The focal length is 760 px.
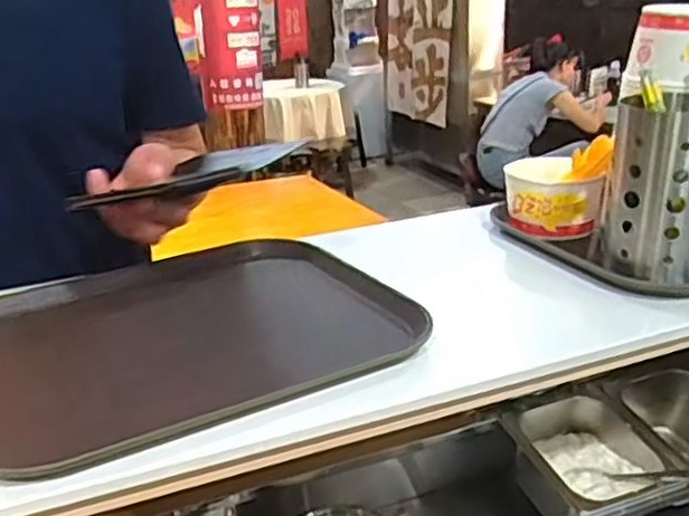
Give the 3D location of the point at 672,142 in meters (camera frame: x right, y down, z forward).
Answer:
(0.302, -0.107, 0.736)

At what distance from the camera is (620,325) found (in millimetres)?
772

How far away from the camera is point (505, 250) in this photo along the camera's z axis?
2.842 ft

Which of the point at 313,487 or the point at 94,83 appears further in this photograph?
the point at 313,487

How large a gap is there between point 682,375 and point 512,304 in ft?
1.427

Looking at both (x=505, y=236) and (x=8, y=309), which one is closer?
(x=8, y=309)

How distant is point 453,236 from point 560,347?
0.220 m

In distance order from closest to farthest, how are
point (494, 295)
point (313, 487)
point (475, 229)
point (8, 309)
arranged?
1. point (8, 309)
2. point (494, 295)
3. point (475, 229)
4. point (313, 487)

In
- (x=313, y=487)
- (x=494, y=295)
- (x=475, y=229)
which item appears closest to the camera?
(x=494, y=295)

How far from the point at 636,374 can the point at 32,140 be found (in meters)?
0.909

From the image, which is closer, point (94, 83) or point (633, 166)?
point (633, 166)

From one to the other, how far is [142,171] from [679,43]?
1.818ft

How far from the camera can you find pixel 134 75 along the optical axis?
0.961 m

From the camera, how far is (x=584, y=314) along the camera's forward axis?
2.580ft

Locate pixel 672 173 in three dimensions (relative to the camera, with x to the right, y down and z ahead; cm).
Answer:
(30.7, -7.9, 74.6)

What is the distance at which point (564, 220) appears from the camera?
0.896 m

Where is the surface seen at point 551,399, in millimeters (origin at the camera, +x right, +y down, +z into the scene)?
(287, 197, 1083)

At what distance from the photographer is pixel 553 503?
968 mm

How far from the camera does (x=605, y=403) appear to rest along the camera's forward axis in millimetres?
1053

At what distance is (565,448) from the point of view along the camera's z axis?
1.041m

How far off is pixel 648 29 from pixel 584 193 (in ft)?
0.592

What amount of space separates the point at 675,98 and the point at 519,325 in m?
0.270

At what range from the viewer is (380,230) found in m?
1.060
